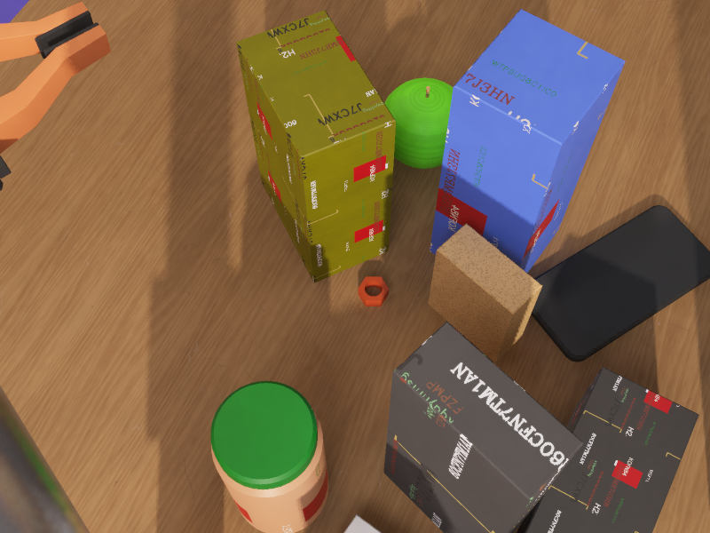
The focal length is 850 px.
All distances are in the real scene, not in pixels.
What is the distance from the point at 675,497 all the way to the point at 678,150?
0.918 ft

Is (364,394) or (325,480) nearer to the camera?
(325,480)

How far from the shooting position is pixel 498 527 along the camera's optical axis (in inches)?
17.19

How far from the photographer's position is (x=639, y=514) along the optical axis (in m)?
0.475

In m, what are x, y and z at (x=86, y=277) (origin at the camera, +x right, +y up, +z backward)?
(-0.199, -0.008, -0.630)

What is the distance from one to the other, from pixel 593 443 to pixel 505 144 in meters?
0.181

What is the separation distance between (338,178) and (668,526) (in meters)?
0.304

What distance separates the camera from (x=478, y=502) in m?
0.434

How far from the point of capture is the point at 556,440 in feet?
1.259

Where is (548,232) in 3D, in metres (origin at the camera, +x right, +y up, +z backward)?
(0.138, 0.024, -0.606)

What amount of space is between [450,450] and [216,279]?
0.897 feet

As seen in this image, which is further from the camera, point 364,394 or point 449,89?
point 449,89

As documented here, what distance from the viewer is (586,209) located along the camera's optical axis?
25.82 inches

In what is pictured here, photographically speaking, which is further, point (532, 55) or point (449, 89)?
point (449, 89)

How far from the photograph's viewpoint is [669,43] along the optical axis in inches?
28.97

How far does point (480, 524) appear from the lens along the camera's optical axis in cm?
45.9

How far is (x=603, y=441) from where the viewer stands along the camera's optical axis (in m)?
0.495
